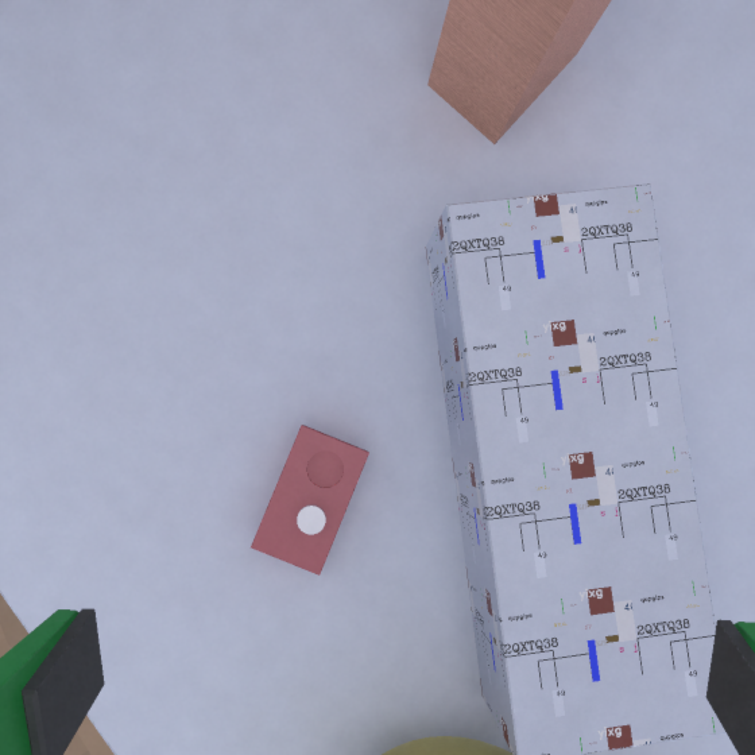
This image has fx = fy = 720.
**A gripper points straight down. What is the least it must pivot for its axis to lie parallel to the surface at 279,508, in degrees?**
90

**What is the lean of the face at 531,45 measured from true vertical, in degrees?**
0

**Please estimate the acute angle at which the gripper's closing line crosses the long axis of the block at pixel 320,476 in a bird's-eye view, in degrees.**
68

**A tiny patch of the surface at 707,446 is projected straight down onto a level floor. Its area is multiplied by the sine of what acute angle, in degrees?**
90

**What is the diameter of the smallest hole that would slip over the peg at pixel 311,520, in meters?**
0.015

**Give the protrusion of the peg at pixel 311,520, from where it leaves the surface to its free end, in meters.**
0.007

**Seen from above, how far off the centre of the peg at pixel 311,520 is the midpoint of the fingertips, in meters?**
0.027

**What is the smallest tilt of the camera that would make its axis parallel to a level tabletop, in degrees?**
85

